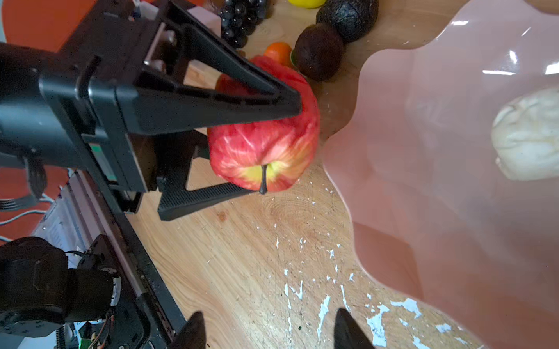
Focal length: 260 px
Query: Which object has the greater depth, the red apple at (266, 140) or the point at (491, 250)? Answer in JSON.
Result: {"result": "point at (491, 250)"}
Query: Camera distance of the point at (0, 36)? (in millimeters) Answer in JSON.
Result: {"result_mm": 400}
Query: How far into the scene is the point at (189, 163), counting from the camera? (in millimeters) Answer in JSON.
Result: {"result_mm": 181}
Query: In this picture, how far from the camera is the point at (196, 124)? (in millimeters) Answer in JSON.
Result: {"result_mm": 112}
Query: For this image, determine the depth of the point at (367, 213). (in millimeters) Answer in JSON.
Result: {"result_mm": 229}
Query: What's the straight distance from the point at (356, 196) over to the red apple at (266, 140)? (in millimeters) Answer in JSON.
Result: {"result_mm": 128}
